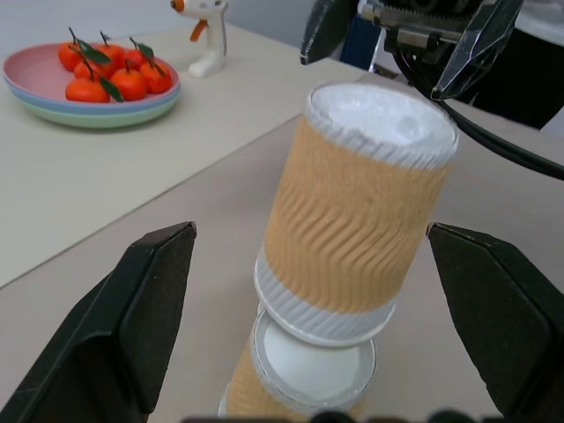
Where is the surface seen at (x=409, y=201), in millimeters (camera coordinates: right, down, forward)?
(39, -3, 105)

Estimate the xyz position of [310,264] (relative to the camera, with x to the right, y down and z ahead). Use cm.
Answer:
(1.0, 1.7, 11.6)

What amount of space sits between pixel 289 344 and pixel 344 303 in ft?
0.100

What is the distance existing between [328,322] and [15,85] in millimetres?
432

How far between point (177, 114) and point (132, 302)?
43.8 cm

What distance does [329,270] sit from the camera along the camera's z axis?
0.373 feet

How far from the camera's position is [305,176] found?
11.0cm

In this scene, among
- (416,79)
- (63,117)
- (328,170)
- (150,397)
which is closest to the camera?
(150,397)

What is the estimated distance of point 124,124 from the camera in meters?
0.397

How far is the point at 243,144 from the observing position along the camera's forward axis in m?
0.426

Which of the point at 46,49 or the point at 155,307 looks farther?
the point at 46,49

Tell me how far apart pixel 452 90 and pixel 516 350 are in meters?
0.097

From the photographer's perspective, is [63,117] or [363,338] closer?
[363,338]

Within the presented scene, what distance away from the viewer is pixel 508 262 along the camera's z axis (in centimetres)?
7.3

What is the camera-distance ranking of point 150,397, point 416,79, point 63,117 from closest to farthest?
point 150,397 < point 416,79 < point 63,117

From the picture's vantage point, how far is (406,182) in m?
0.101

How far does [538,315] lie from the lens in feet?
0.204

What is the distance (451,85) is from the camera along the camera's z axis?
0.410 ft

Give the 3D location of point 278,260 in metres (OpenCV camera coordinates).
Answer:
(-0.001, 0.017, 0.124)

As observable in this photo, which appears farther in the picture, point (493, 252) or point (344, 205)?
point (344, 205)

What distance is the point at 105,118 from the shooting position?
0.379m

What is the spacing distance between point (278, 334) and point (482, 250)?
3.30 inches

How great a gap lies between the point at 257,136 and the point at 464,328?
0.396 meters
